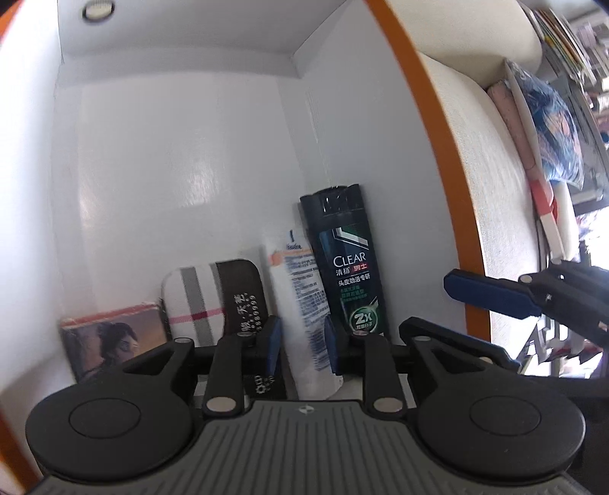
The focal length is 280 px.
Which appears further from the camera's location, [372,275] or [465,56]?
[465,56]

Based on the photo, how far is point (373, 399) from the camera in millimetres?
60

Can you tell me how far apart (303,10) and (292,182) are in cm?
14.3

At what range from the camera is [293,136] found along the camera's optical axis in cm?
21.1

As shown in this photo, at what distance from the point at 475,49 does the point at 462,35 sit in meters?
0.072

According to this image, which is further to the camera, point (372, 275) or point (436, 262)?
point (372, 275)

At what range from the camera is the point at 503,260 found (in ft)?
1.159

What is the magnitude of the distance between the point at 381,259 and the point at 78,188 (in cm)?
22.8

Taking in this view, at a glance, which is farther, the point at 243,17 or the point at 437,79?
the point at 437,79

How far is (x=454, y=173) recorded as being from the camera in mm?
162

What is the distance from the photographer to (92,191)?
0.132m

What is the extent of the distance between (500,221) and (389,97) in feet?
1.044

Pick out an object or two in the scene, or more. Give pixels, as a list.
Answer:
- white Vaseline tube (305, 305)
- dark green CLEAR shampoo bottle (352, 267)
- plaid case (198, 301)
- picture card box (110, 339)

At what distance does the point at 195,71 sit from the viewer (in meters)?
0.173

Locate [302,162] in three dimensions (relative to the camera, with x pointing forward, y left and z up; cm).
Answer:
(21.3, 0.5, 7.1)

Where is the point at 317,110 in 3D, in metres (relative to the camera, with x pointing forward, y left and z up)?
(0.225, -0.008, 0.125)

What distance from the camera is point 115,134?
0.141 metres

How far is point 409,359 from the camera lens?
0.089 m
